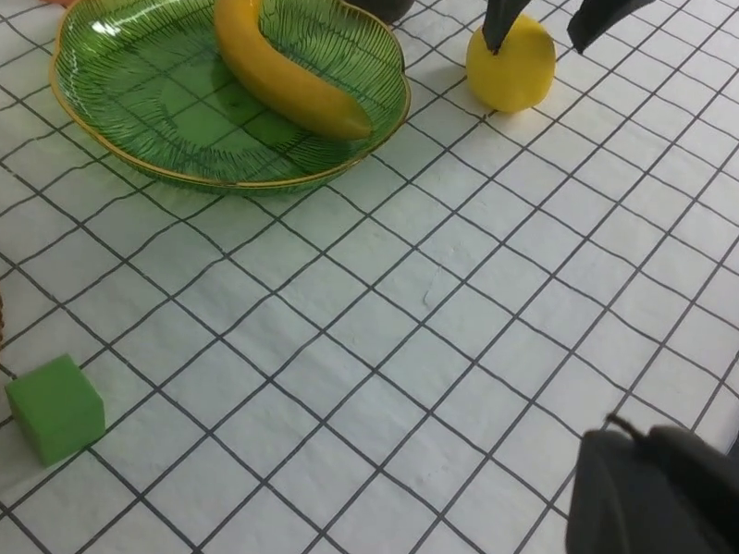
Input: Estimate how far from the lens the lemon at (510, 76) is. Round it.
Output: Depth: 0.64 metres.
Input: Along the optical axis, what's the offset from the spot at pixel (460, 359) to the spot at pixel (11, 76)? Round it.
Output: Depth difference is 0.10 metres.
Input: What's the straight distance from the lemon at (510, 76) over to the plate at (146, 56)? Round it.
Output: Looks like 0.28 metres.
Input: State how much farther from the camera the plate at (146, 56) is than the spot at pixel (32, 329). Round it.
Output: Estimated 0.17 metres.
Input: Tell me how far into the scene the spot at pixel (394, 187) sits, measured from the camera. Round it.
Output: Around 0.61 metres.
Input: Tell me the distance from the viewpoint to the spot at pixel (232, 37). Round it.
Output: Estimated at 0.60 metres.
